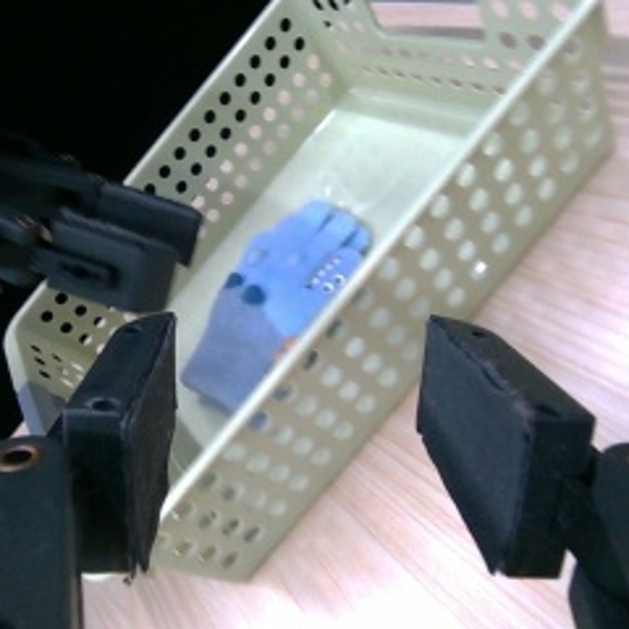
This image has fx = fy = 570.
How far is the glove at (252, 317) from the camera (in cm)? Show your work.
True span ≈ 13.4 cm
Edges: (192, 390), (341, 211)
Span in pixels = √((341 - 192)² + (390 - 211)²) = 233 px
Depth = focal length · true span / span in pixels = 570 · 13.4 / 233 = 32.8 cm
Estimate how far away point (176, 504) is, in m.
0.206
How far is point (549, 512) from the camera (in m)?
0.069
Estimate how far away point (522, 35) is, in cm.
24.8
